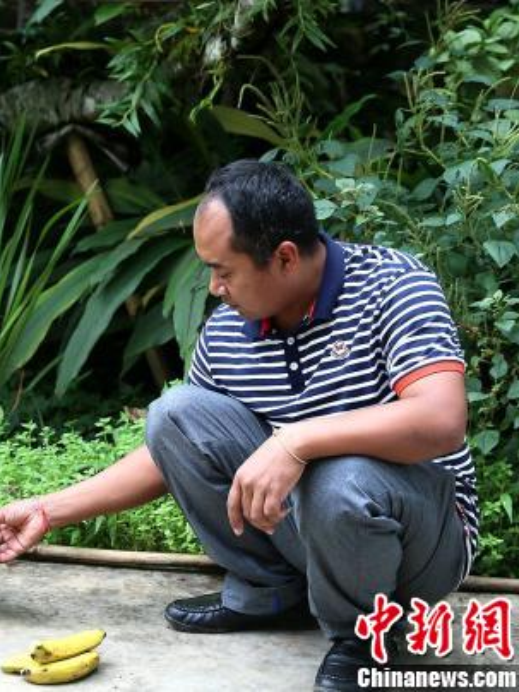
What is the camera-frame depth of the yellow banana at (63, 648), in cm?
273.6
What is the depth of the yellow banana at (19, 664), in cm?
271.9
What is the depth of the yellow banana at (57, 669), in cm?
266.2
